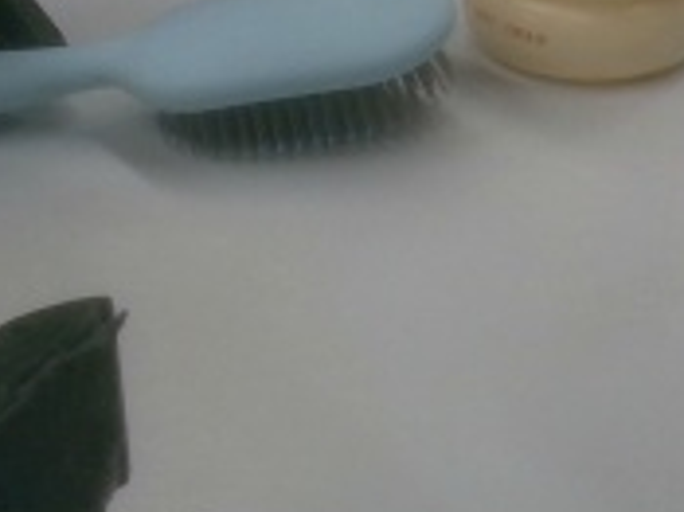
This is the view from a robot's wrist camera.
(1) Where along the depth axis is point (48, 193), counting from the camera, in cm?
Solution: roughly 29.6 centimeters
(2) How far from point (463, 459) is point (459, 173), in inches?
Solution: roughly 4.6 inches
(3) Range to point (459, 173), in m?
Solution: roughly 0.285 meters
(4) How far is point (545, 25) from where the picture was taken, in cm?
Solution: roughly 31.1 centimeters
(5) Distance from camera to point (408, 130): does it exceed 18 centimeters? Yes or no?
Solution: yes
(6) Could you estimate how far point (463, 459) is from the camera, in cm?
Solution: roughly 19.5 centimeters
